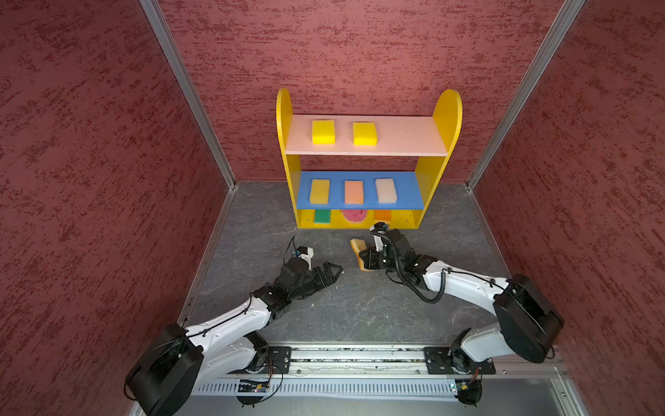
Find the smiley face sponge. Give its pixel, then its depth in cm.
(352, 216), 104.8 cm
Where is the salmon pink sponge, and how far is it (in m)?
(354, 189), 0.983 m
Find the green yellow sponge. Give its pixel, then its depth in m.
(322, 216), 1.071 m
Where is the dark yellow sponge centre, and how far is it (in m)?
(319, 193), 0.980 m
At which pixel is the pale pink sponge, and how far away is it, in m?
(386, 190), 0.991 m
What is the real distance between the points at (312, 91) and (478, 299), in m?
0.83
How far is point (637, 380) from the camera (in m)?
0.57
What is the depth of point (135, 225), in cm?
68.6
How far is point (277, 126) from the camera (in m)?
0.70
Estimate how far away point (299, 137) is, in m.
0.81
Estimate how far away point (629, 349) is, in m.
0.59
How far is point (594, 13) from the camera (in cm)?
68.4
